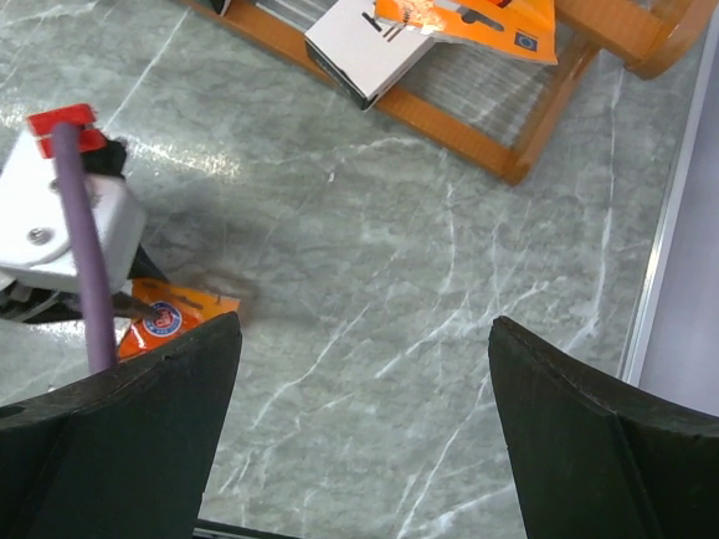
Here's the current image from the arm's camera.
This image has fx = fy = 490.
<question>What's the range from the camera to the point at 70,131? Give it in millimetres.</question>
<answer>I'd say 168 millimetres.</answer>
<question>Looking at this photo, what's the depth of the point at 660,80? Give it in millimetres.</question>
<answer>Looks like 375 millimetres.</answer>
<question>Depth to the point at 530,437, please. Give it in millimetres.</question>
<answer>Somewhere near 105 millimetres.</answer>
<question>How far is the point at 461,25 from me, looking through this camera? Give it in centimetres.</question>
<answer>Estimated at 18.1 centimetres.</answer>
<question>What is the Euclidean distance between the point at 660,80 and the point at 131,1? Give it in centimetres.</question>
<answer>It comes to 41.0 centimetres.</answer>
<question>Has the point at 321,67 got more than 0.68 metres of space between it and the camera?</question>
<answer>No</answer>
